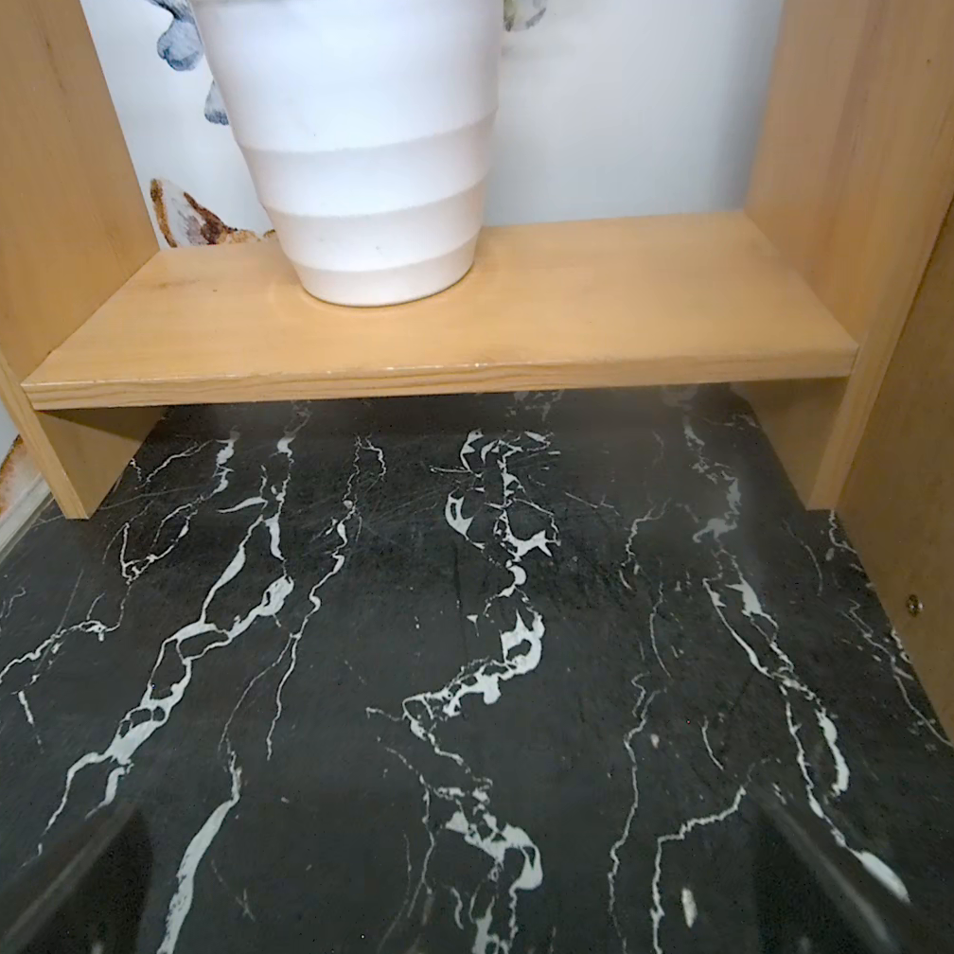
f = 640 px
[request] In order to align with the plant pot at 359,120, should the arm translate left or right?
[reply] left
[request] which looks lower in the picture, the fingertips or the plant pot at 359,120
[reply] the fingertips
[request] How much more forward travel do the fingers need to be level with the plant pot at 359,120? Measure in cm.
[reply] 21
